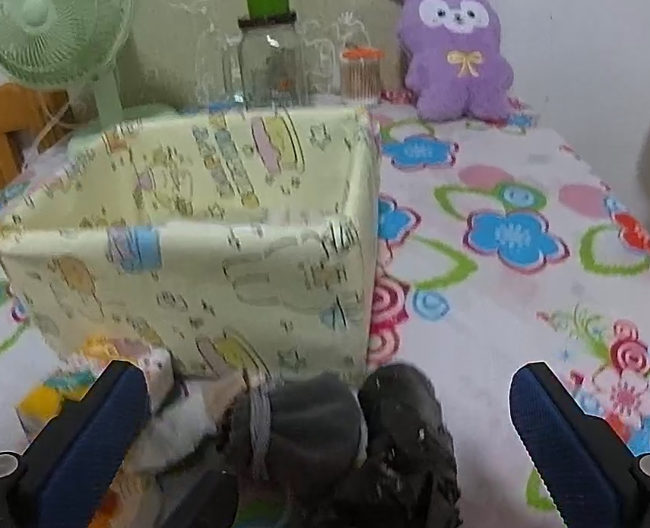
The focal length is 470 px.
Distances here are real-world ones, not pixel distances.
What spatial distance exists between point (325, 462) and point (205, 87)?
63.4 centimetres

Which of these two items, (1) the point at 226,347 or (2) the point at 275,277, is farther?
(1) the point at 226,347

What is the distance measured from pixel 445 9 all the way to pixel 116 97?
45.2cm

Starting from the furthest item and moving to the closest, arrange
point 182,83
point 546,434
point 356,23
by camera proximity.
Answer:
1. point 182,83
2. point 356,23
3. point 546,434

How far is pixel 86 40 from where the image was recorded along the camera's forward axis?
1.407ft

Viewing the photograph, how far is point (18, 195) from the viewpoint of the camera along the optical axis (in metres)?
0.489

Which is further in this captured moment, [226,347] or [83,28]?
[83,28]

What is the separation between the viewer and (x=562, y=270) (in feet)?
0.970

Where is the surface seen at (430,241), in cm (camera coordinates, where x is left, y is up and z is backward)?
(-7.7, 1.6, -33.8)

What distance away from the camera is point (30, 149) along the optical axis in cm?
71.9

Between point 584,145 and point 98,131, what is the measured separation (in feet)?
2.523

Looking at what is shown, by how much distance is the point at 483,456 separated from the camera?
0.196 m

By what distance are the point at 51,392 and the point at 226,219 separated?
199mm

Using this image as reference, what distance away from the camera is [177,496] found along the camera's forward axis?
0.630 feet

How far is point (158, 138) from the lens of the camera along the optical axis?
0.318 metres

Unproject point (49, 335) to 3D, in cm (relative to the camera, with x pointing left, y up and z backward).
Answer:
(16.2, -4.4, -24.0)

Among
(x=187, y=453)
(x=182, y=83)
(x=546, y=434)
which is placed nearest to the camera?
(x=546, y=434)

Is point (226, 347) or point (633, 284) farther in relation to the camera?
point (633, 284)

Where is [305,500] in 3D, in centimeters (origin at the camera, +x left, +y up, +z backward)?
(0.8, -9.8, -17.6)

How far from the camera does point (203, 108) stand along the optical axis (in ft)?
2.206

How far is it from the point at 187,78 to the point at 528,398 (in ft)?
2.278

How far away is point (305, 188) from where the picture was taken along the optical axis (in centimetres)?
32.7

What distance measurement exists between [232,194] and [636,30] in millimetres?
699
